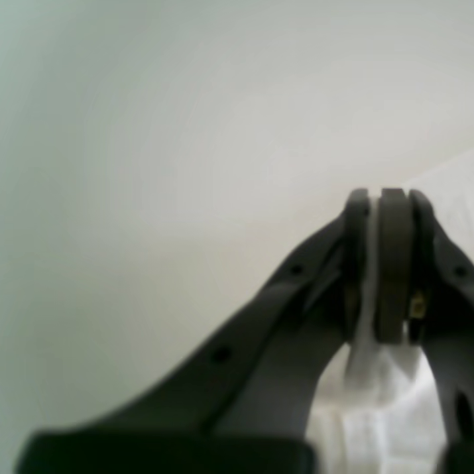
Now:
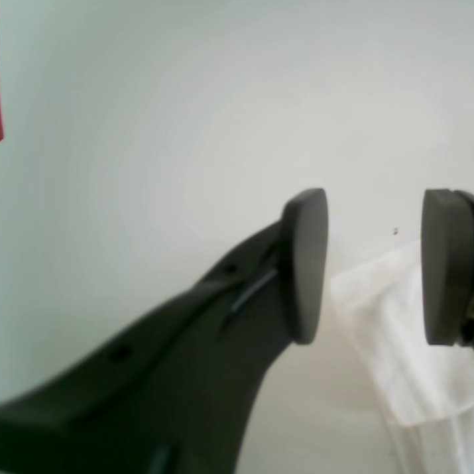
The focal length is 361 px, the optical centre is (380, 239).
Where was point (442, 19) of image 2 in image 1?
hidden
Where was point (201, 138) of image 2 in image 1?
[173, 288]
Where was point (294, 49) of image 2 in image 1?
[295, 229]
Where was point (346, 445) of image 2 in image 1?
out of view
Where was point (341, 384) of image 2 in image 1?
out of view
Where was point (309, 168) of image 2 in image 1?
hidden
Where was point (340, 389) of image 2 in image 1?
out of view
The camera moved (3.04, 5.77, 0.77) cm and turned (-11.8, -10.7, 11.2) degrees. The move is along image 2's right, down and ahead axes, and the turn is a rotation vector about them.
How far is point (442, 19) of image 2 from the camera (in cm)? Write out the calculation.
Match in image 1: hidden, so can't triangulate
Depth by eye ≈ 15.7 cm
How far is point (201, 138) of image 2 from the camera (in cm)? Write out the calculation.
Match in image 1: (173, 288)
Lens distortion: small
With the camera's turn undone = (173, 288) rotated by (11.8, 10.7, -11.2) degrees = (262, 242)
Shift in y = 242 - 138 = 104 px
Pixels from centre = 242 - 239 = 3 px
Depth = (focal length * move down - pixels from centre * move ahead) / shift = (361 * 5.77 - 3 * 0.77) / 104 = (2082.97 - 2.31) / 104 = 2080.66 / 104 = 20.0 cm
